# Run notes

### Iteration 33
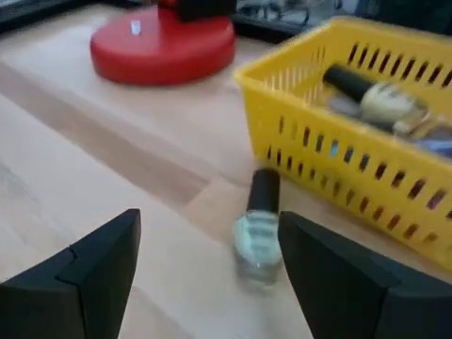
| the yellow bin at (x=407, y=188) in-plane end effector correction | 7.9 cm to the right; 0.7 cm up |
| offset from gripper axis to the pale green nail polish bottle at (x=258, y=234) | 2.5 cm to the right; 2.1 cm down |

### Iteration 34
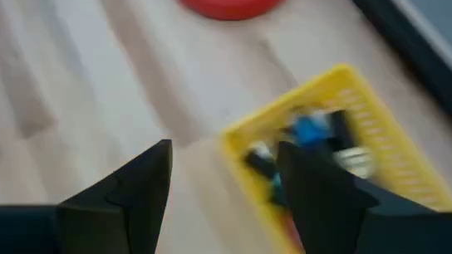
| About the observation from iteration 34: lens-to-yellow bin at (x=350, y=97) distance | 21.1 cm |
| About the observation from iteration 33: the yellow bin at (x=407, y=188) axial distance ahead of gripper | 1.6 cm |

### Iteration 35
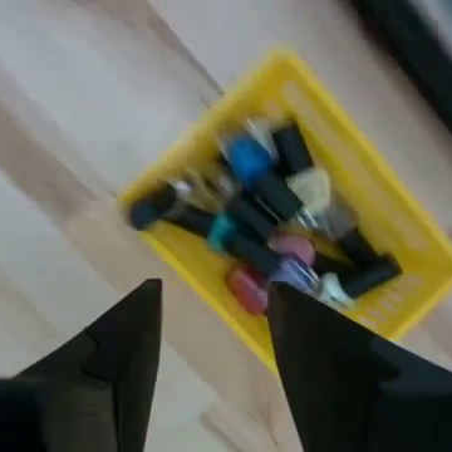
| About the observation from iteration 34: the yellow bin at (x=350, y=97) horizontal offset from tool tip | 10.6 cm to the right |
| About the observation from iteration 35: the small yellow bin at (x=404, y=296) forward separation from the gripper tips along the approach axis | 9.3 cm |
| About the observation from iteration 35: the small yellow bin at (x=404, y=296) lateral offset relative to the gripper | 10.8 cm to the right |
